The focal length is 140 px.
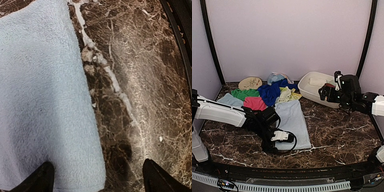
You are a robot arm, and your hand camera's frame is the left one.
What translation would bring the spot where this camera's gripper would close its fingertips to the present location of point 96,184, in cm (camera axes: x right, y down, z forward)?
(-0.1, 1.7, 0.2)

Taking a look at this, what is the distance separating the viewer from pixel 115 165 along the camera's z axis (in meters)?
0.113

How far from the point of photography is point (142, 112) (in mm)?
117

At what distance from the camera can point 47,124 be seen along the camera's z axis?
96mm

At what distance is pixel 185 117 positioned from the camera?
0.385 ft

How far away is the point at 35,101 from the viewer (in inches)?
3.87

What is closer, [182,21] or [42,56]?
[42,56]

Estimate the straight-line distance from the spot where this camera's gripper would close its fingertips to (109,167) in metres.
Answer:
0.026

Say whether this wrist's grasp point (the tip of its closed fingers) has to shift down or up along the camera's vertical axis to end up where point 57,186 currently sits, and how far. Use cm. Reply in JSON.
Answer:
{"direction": "down", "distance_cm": 2.0}

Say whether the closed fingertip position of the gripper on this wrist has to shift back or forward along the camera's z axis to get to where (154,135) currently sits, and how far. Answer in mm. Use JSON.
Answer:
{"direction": "forward", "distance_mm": 23}

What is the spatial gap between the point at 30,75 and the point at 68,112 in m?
0.044

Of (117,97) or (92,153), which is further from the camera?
(117,97)

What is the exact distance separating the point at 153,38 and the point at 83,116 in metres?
0.101

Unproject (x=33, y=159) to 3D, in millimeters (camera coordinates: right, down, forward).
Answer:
(-50, 51, 95)

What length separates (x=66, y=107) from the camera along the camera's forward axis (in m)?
0.096

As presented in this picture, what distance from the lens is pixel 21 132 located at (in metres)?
0.097

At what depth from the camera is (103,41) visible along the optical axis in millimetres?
120

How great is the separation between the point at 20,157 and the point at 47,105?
2.08 inches

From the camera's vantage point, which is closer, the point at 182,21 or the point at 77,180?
the point at 77,180

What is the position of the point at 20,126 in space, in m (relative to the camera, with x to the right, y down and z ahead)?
(-0.061, 0.025, 0.097)

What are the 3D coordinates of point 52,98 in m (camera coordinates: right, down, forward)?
(-0.032, 0.002, 0.097)

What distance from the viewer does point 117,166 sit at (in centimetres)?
11.3

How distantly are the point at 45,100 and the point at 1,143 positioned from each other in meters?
0.059

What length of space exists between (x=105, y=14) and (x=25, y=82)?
0.331 ft

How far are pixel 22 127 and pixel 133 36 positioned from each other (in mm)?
128
